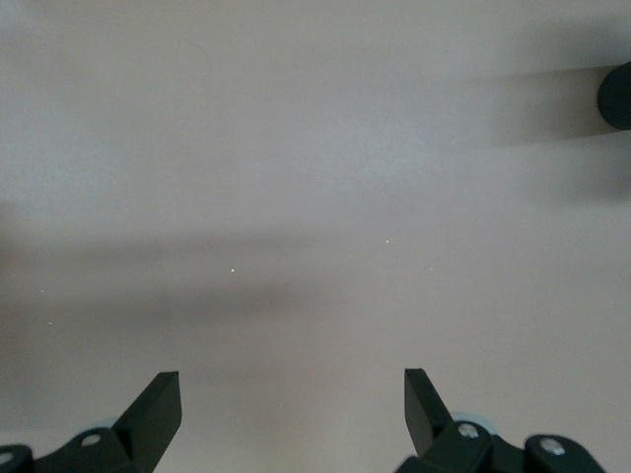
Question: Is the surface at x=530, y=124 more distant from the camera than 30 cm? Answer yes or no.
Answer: Yes.

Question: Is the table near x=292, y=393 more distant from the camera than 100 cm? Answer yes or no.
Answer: No.

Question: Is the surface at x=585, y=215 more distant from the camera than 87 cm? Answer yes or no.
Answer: No.

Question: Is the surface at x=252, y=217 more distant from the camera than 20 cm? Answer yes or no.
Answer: Yes.

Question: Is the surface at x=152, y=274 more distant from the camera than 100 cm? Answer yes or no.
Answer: No.

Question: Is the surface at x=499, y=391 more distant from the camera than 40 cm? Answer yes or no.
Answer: Yes.

